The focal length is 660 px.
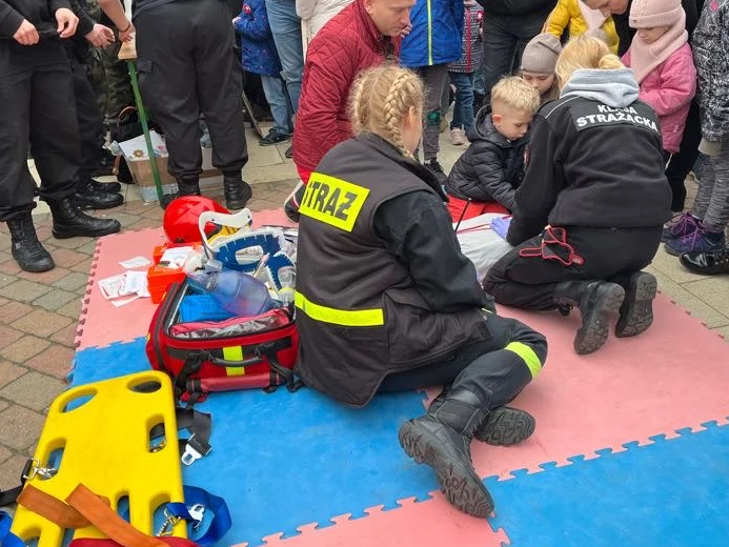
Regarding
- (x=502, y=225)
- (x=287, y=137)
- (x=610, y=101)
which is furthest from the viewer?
(x=287, y=137)

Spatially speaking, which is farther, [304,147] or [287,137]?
[287,137]

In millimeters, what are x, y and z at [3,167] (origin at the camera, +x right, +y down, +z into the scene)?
(-2117, -621, 3981)

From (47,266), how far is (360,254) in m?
2.57

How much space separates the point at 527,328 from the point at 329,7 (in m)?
3.13

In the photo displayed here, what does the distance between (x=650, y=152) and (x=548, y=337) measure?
0.96m

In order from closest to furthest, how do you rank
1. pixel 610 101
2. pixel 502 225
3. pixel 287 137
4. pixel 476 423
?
pixel 476 423, pixel 610 101, pixel 502 225, pixel 287 137

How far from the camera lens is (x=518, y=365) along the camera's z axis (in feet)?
8.11

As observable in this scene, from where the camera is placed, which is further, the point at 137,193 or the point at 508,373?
the point at 137,193

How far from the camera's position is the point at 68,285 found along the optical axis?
12.9ft

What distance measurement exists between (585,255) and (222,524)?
192cm

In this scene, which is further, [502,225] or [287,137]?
[287,137]

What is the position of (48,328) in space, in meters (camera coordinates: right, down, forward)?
(-1.63, 0.29, 3.49)

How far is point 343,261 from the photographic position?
2.39 m

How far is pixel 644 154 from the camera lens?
9.41 feet

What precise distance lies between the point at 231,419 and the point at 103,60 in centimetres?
420

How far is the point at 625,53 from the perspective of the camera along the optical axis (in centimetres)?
419

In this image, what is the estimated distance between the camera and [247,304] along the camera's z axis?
10.0 ft

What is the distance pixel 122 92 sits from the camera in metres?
5.97

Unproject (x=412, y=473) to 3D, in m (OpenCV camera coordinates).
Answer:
(0.17, 0.71, 2.35)

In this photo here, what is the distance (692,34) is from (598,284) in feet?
6.28

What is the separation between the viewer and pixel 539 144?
3.03m

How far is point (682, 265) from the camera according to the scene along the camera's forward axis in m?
3.76
